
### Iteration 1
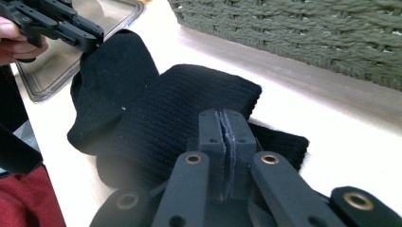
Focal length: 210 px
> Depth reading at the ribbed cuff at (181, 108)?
About 12.0 cm.
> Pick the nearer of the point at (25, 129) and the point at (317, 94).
The point at (317, 94) is closest.

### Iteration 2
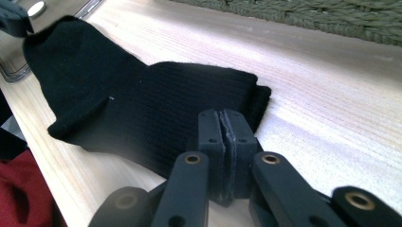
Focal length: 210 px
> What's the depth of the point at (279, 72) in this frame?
It's 13.2 cm away.
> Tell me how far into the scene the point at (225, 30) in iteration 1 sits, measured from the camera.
Close to 18.6 cm.
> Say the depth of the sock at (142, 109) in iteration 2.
About 13.8 cm.
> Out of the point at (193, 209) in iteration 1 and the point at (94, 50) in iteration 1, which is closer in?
It looks like the point at (193, 209) in iteration 1 is nearer.
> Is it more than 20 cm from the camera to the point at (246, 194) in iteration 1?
Nope
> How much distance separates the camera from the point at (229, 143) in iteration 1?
Looks like 7.9 cm.
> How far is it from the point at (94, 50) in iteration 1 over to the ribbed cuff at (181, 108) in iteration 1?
That's roughly 18.1 cm.
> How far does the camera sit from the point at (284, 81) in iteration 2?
Its depth is about 12.8 cm.
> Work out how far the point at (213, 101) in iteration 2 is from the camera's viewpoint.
Roughly 11.4 cm.
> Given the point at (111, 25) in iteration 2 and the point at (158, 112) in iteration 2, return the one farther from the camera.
The point at (111, 25) in iteration 2 sits farther back.
